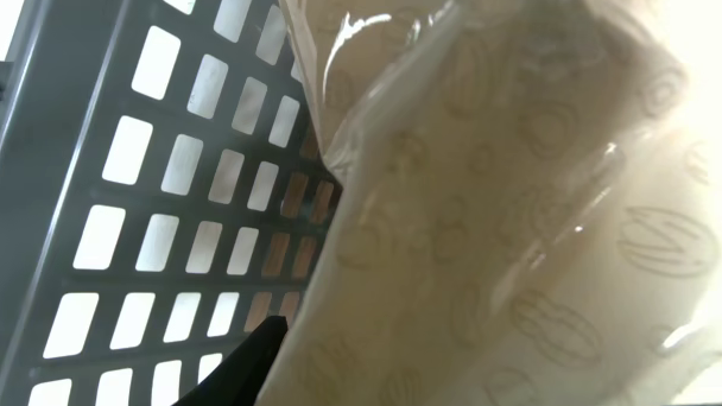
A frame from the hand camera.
> What's the depth of pixel x=271, y=148 in this frame?
20.8 centimetres
> What is the distance between the camera and pixel x=62, y=102?
14.0 centimetres
> Estimate how far pixel x=296, y=261 lies from pixel x=271, y=148 in the physical scene.
7.5 centimetres
> Pixel x=230, y=58 vs pixel x=296, y=261: is the first one nearer the camera? Return a boolean.
true
> how far is it pixel x=230, y=58 to pixel x=62, y=102
6.9 centimetres
> Depth estimate for pixel x=40, y=139, please.
13.9 centimetres
